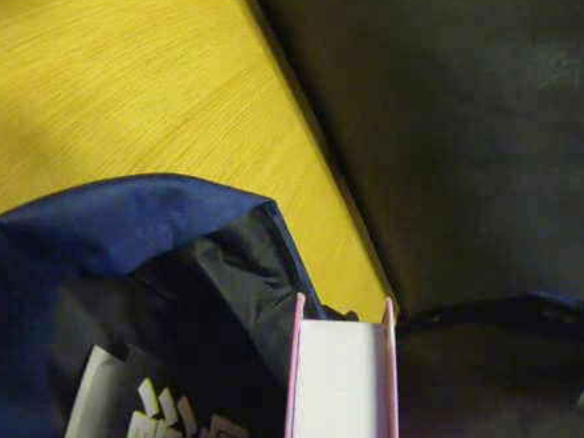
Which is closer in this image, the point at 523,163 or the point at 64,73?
the point at 64,73

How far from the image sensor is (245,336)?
0.649ft

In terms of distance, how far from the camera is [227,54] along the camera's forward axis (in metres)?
0.315

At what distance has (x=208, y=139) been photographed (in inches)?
11.62

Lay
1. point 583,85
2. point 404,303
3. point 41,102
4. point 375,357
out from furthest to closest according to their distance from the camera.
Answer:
point 404,303 > point 583,85 > point 41,102 > point 375,357

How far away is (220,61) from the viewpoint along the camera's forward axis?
1.011ft

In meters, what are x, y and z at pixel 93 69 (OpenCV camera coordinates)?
(-0.115, -0.103, 0.214)

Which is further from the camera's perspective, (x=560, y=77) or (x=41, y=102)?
(x=560, y=77)

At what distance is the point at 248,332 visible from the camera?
195mm

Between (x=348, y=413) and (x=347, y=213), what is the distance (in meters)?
0.372

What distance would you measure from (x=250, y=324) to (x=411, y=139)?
0.261m

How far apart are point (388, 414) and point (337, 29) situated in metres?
0.330

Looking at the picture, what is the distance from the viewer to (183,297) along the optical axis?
196 millimetres

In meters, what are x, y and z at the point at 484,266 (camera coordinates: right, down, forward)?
(0.217, 0.056, 0.441)

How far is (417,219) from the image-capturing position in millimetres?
442

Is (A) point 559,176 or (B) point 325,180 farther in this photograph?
(B) point 325,180

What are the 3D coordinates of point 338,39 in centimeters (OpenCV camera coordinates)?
(3.3, -17.7, 33.3)

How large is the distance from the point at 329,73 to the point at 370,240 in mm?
249

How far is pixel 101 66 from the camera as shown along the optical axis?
21.8 centimetres

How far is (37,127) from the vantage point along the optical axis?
0.600ft

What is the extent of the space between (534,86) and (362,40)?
0.467ft

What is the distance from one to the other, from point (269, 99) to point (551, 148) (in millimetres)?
244

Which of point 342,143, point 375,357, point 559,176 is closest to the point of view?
point 375,357
